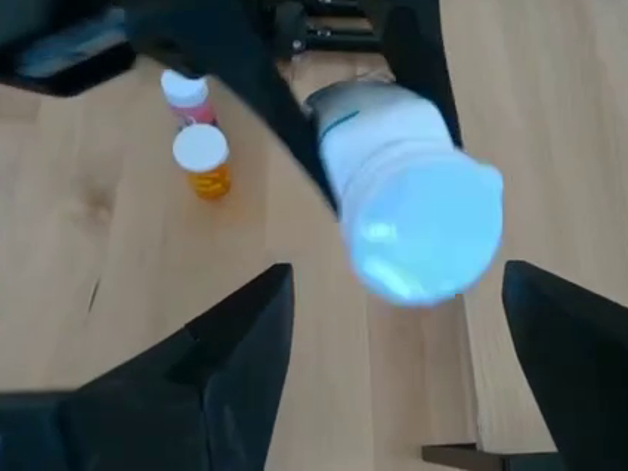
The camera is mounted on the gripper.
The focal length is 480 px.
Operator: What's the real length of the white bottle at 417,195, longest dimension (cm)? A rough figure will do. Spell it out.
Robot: Six centimetres
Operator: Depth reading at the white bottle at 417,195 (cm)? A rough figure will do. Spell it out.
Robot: Eleven centimetres
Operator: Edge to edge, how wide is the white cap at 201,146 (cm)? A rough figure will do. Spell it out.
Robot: Five centimetres
